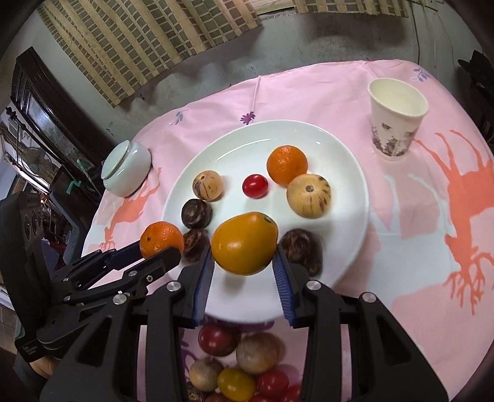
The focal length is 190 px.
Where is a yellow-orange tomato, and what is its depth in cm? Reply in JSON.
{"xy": [244, 242], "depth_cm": 9.5}
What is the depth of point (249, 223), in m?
0.100
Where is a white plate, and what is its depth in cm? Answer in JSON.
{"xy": [237, 299], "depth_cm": 18.0}
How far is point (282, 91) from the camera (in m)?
0.322
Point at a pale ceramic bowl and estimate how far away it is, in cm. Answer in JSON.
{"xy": [127, 165], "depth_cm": 34.8}
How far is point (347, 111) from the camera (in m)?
0.239
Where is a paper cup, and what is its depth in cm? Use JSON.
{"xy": [391, 116], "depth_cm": 12.8}
